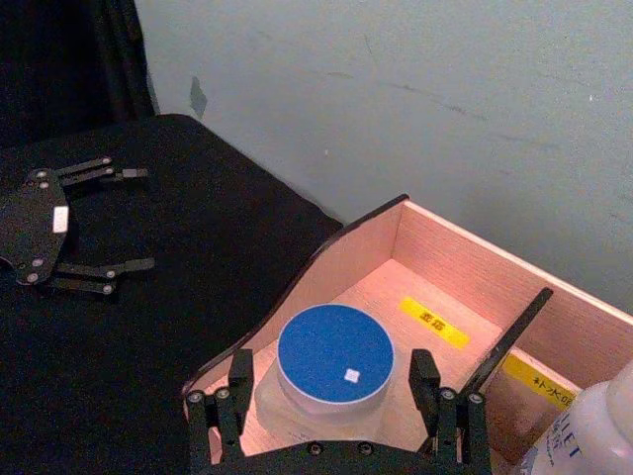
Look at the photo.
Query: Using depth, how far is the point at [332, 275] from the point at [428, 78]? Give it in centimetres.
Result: 18.7cm
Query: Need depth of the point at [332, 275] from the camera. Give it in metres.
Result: 0.257m
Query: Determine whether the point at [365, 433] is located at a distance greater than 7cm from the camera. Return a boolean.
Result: true
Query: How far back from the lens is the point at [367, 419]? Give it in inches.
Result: 6.4in
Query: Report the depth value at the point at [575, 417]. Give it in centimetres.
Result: 14.1cm
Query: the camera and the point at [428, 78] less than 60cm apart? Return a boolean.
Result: true
